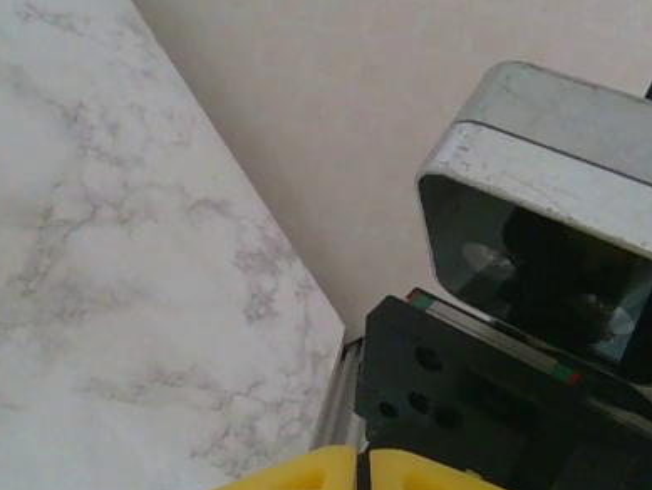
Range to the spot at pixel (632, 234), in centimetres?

7.6 centimetres.

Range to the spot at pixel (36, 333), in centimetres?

31.5 centimetres.

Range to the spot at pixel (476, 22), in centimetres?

64.1 centimetres.

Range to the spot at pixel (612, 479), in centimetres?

11.5 centimetres.

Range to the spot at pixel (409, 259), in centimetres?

72.0 centimetres.

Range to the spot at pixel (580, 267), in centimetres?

8.5 centimetres.

